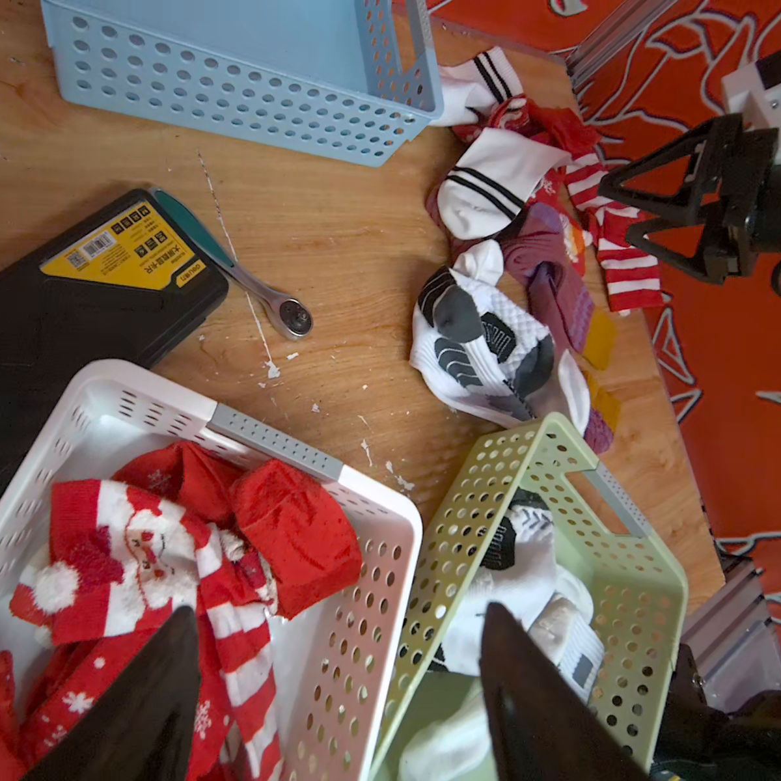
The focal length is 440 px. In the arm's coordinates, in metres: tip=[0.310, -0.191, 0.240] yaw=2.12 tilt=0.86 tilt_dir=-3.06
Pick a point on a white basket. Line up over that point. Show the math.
White basket: at (344, 638)
Going straight down, the gripper lands at: (195, 559)
Offset right in the picture ≈ 0.099 m
Offset up in the picture ≈ -0.050 m
Picture right, in the arm's axes = (cos(yaw), sin(yaw)) = (cos(2.12), sin(2.12)) = (-0.522, 0.853)
Picture up, in the arm's axes = (-sin(yaw), cos(yaw)) = (-0.853, -0.522)
Move = offset right × picture right + offset up × picture up = 0.099 × (-0.522, 0.853) + (-0.050) × (-0.853, -0.522) = (-0.009, 0.111) m
New position = tip + move = (0.310, -0.191) + (-0.009, 0.111) = (0.301, -0.080) m
Length of the move = √((-0.009)² + 0.111²) = 0.111 m
Lined up already (within 0.02 m)? 0.111 ≥ 0.02, so no
